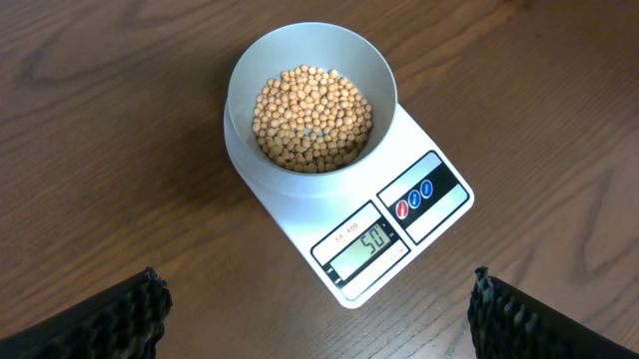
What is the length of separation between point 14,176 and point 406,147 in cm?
35.4

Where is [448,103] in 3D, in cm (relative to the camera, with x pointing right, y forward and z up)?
(12.6, 32.4, 7.7)

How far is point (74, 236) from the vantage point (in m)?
0.279

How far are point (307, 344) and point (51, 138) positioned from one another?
0.299m

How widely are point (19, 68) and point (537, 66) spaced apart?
52.5 centimetres

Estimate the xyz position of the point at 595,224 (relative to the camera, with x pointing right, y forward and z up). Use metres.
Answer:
(0.255, 0.299, -0.042)

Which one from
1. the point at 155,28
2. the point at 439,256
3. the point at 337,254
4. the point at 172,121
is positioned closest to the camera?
the point at 337,254

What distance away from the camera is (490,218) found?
297mm

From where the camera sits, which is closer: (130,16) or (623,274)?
(623,274)

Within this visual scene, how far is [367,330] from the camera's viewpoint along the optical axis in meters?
0.270

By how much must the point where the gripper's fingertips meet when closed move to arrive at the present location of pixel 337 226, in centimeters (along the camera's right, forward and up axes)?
(1.4, 17.4, -0.5)

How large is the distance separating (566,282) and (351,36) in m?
0.282

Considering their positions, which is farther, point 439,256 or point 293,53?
point 439,256

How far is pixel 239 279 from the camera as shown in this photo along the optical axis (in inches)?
10.86

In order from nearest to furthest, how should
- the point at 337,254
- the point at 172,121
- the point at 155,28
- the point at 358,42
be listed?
the point at 358,42, the point at 337,254, the point at 172,121, the point at 155,28

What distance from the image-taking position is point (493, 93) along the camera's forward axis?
1.078 ft

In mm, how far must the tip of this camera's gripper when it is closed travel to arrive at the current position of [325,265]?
172

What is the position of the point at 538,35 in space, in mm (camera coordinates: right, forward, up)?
(235, 348, 157)

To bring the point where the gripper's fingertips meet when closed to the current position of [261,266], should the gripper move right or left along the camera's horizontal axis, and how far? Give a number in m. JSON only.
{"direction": "left", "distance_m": 0.052}

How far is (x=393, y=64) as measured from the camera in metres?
0.332

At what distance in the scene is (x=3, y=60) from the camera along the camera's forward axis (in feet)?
1.039

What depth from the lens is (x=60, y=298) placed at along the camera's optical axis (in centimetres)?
26.6

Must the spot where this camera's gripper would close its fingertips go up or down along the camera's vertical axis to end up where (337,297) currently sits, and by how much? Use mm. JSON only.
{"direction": "down", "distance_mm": 61}

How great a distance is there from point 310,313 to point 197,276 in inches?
3.97

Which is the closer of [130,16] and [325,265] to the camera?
[325,265]

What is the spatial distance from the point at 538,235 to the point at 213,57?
0.356 m

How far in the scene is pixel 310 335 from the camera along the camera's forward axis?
26.7 centimetres
